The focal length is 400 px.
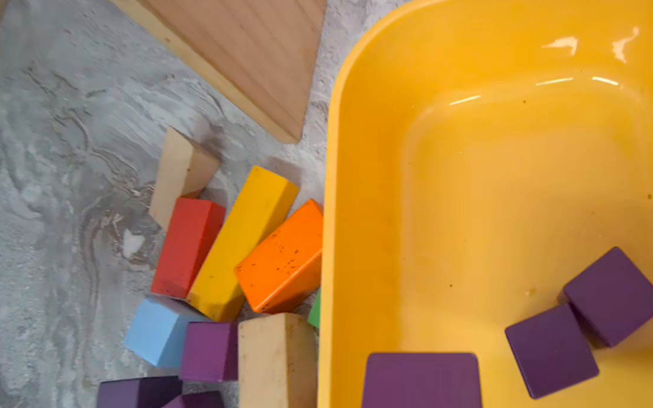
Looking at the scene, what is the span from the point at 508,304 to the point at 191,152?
0.22 metres

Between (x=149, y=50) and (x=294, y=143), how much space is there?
182mm

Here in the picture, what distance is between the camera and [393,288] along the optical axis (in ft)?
0.68

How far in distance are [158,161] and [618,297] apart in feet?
1.05

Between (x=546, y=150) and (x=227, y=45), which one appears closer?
(x=546, y=150)

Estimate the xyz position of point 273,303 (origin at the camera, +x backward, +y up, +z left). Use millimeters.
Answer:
(-226, -51, 27)

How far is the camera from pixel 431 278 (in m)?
0.21

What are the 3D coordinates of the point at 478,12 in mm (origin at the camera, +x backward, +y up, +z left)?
(-185, 84, -72)

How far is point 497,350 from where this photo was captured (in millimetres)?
180

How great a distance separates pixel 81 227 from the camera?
1.175 ft

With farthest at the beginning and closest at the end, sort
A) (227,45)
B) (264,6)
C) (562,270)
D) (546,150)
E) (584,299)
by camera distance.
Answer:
1. (264,6)
2. (227,45)
3. (546,150)
4. (562,270)
5. (584,299)

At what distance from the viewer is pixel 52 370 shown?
32.3 cm

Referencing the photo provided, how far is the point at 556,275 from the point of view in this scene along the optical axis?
0.581 feet

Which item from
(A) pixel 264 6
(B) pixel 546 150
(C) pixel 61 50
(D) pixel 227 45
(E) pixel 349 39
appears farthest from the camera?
(C) pixel 61 50

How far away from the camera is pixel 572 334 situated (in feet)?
0.46

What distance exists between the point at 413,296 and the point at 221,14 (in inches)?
6.48

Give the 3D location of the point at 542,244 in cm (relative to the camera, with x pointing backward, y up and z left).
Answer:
(-18.5, -1.9, -11.0)

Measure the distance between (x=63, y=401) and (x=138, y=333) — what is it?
0.343ft

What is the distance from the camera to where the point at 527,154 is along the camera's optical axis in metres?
0.20

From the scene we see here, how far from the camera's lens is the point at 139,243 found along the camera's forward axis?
324mm

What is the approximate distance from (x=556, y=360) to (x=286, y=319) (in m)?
0.13

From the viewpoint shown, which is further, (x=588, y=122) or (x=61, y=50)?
(x=61, y=50)

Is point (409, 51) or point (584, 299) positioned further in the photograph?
point (409, 51)
